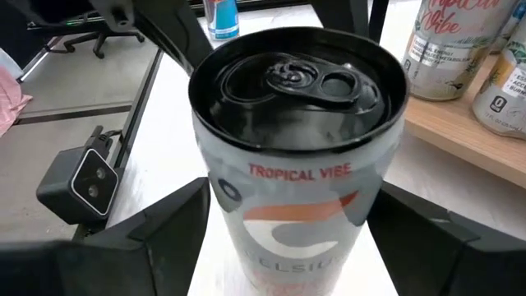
> what depth is the black-topped can located at (298, 90) at
Use cm. Use a full sentence.
The black-topped can located at (298, 90) lies at roughly 7.3 cm from the camera.
> In this wrist-cam shot, should you move up or down to point straight at the black-topped can located at (298, 90)? Use a full sentence.
For pointing at the black-topped can located at (298, 90), the required shift in the wrist image is up.
